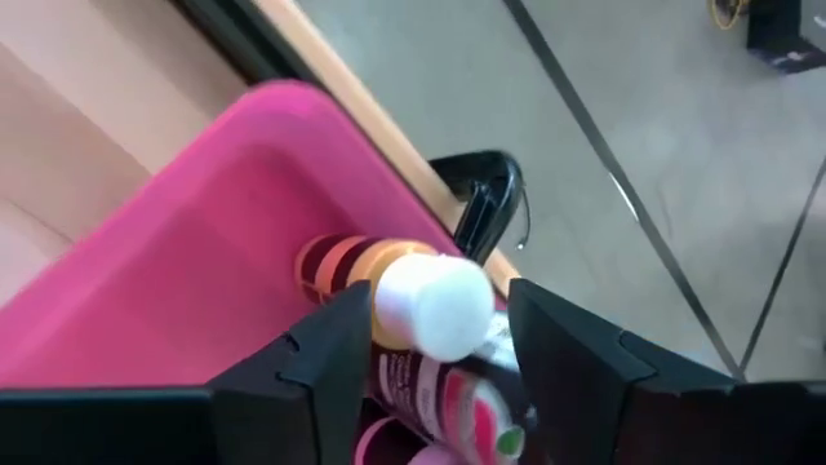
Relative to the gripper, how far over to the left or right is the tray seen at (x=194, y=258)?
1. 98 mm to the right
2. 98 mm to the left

2

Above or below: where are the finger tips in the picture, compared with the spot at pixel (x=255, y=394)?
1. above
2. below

1

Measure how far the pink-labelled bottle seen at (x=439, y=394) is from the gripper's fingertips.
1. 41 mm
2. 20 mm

1

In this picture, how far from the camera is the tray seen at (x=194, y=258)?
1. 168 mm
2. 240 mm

1

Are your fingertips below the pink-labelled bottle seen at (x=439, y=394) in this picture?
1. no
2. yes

1

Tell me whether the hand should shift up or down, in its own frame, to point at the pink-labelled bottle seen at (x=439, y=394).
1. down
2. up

1

